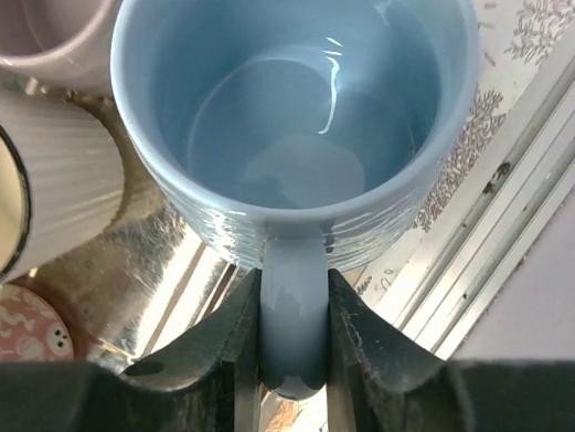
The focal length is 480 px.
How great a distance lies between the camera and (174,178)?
11.1 centimetres

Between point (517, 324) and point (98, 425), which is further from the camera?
point (517, 324)

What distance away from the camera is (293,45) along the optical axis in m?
0.167

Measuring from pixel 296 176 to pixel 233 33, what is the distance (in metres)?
0.051

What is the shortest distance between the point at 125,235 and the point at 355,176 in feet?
0.561

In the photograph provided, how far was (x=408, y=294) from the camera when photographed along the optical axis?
28.4 cm

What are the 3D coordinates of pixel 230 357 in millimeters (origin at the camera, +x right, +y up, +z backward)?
(-10, -24, -81)

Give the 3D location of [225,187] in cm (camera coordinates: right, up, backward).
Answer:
(-2.1, 1.0, -16.4)

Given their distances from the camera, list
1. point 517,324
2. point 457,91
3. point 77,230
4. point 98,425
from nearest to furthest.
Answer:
point 98,425, point 457,91, point 77,230, point 517,324

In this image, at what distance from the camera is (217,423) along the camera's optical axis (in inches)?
2.76

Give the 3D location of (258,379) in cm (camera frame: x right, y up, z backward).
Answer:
(-0.8, -4.3, -12.6)

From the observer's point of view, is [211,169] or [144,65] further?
[211,169]

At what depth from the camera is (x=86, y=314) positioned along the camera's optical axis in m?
0.299

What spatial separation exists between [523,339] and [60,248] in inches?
10.76

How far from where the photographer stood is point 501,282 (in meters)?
0.294

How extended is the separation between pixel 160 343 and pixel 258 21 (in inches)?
8.31

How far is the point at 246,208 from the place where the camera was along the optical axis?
0.358 ft

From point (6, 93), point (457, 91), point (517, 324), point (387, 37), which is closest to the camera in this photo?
point (457, 91)

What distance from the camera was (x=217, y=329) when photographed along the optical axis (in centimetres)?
9.5

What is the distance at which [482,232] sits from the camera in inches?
11.22

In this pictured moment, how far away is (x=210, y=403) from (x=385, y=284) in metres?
0.224
